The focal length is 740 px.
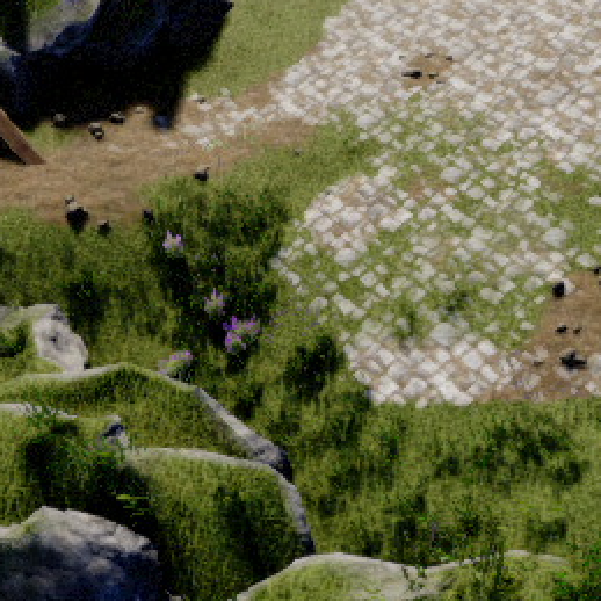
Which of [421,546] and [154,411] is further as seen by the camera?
[154,411]

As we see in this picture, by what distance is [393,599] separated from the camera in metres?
8.87

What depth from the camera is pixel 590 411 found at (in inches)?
416

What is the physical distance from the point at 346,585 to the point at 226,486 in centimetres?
224

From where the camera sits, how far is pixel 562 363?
37.1 feet

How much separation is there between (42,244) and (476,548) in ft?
32.9

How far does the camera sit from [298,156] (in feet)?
54.7

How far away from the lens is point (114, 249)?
15.3m

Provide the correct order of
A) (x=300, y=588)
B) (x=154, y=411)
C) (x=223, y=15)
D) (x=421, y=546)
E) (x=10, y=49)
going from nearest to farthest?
(x=300, y=588), (x=421, y=546), (x=154, y=411), (x=10, y=49), (x=223, y=15)

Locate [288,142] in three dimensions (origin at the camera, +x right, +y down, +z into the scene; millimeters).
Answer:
(-102, -3368, 17065)

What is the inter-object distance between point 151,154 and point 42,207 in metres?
2.63

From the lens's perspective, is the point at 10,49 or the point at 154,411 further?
the point at 10,49

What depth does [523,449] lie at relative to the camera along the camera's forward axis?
10539mm

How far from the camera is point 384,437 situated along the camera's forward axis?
11.6 metres

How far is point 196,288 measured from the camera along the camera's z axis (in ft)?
48.9

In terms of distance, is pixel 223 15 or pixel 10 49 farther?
pixel 223 15

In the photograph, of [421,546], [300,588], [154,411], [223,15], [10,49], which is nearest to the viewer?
[300,588]

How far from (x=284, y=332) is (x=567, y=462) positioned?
5.74m

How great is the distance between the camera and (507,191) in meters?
14.1

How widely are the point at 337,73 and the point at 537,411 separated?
10.4 m

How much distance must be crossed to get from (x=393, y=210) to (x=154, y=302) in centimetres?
488

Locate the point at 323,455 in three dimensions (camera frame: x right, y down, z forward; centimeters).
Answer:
(43, 252, 1174)

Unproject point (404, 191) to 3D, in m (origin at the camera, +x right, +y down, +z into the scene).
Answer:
(2.18, -2.10, 14.94)
